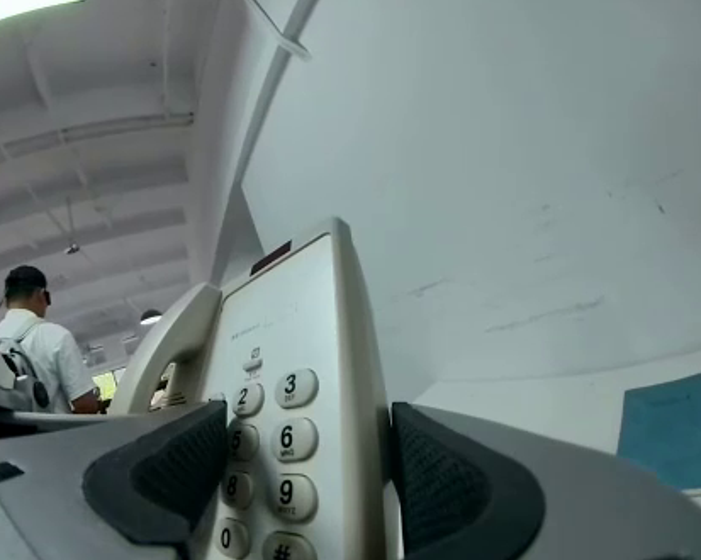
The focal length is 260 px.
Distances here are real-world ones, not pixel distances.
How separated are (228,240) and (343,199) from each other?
198.6 cm

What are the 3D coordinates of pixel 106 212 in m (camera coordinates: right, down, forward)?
(-3.443, -0.991, 2.608)

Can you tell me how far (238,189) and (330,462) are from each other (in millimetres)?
1915

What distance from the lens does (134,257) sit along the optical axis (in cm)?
367.1

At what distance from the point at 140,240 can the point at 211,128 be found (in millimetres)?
3007

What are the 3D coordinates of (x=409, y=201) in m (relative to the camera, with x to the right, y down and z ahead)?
(0.163, -0.211, 0.680)

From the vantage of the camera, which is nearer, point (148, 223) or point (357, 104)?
point (357, 104)

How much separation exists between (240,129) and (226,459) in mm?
1614

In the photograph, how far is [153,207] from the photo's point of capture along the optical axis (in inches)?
123.55

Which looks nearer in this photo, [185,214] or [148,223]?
[148,223]

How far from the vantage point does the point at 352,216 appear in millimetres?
866

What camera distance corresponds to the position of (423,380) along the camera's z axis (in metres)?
0.79

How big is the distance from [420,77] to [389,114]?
129mm

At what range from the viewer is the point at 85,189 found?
205.2 cm

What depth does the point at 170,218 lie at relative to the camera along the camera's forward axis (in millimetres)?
3518

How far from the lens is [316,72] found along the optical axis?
0.78 metres

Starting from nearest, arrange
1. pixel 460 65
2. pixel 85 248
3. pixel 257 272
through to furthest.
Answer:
pixel 257 272 → pixel 460 65 → pixel 85 248

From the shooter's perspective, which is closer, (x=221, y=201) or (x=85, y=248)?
(x=221, y=201)

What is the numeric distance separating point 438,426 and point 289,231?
1230 millimetres

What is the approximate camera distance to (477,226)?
563 millimetres

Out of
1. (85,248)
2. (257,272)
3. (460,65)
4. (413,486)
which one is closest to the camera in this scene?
(413,486)

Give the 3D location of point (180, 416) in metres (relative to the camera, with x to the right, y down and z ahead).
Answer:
(-0.052, 0.044, 0.065)

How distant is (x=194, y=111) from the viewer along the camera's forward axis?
1.96 metres
